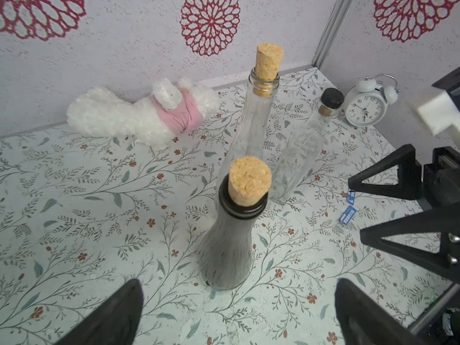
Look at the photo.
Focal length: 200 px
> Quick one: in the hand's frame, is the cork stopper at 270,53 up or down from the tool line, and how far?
Up by 9.5 cm
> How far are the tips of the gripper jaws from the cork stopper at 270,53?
15.7 cm
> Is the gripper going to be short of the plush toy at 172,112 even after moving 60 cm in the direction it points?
No
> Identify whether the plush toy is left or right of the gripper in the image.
Left
